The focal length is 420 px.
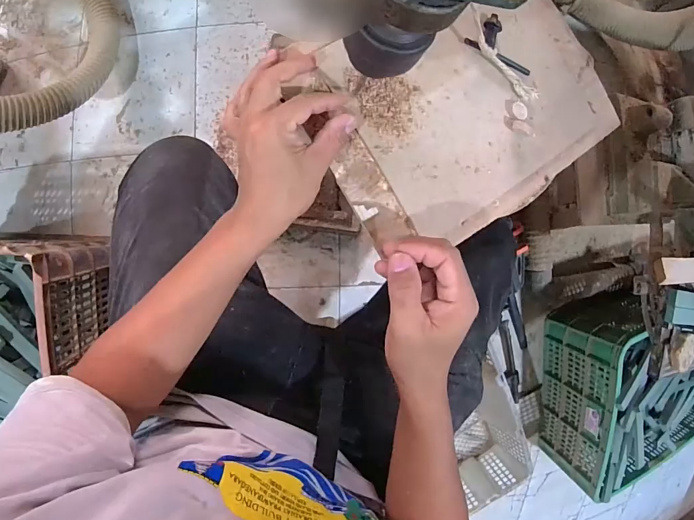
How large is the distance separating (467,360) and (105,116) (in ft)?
2.802

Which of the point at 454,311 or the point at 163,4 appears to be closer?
the point at 454,311

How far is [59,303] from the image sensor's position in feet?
1.695

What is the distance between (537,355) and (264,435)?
836mm

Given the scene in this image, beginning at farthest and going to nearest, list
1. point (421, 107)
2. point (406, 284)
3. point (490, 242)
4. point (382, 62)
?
point (490, 242) > point (421, 107) > point (406, 284) > point (382, 62)

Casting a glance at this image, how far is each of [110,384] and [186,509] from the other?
14.6 cm

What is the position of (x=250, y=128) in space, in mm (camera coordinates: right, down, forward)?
(-75, -106, 314)

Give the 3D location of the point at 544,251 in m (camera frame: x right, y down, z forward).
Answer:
(0.463, -0.017, 0.888)

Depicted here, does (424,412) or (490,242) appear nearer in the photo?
(424,412)

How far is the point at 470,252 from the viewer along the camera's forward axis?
1.675 ft

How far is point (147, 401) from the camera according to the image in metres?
0.342

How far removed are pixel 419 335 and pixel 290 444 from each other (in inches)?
7.03

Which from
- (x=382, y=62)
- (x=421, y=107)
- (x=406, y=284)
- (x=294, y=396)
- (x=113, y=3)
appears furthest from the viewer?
(x=113, y=3)

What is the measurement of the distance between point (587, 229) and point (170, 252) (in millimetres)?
1002

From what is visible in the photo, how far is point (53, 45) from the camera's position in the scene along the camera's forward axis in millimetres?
713

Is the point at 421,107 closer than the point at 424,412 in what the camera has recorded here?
No

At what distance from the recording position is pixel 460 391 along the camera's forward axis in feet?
1.637

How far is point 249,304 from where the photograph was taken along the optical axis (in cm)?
47.4

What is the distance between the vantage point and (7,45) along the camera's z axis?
0.686 meters

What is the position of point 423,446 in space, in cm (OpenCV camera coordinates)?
(7.6, 16.8, 34.9)

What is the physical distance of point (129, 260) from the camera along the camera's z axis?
0.448 meters

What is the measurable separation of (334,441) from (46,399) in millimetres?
280

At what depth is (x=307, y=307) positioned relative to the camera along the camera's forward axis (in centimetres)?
88.3
